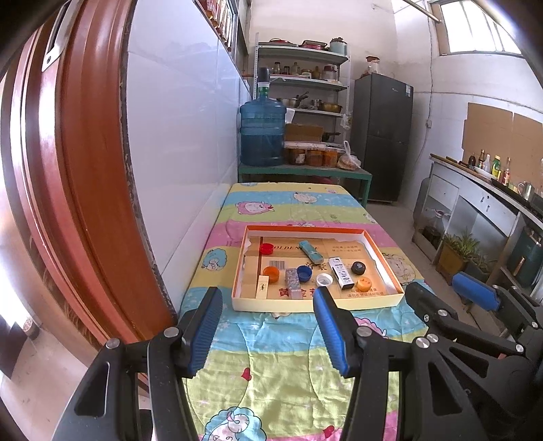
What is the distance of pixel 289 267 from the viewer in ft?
1.329

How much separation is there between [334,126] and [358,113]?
37.2 centimetres

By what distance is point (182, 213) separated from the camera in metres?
0.354

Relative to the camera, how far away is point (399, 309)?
31.2cm

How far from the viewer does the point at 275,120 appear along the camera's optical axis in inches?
40.47

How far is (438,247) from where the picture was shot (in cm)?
113.6

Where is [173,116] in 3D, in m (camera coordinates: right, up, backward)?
(-0.153, 0.193, -0.267)

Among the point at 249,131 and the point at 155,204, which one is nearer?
the point at 155,204

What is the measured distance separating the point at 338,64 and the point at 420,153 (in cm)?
142.2

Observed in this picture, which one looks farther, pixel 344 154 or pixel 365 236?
pixel 344 154

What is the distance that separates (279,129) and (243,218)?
74.1 centimetres

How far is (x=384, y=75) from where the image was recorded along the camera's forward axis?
148.3 centimetres

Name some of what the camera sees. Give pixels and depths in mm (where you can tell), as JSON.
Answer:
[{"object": "red cap", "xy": [266, 249], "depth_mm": 451}, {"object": "white box", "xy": [341, 276], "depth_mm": 372}, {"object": "blue water jug", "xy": [262, 136]}, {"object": "teal bar", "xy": [311, 251], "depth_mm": 434}, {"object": "orange cap", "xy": [272, 272], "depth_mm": 382}]

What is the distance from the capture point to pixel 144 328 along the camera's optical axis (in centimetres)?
21.7

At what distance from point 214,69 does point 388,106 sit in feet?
6.524

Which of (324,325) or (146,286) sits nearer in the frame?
(324,325)

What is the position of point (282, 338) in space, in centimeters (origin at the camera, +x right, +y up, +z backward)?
(2.0, -14.8, -27.7)

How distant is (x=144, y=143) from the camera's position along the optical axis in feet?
0.671
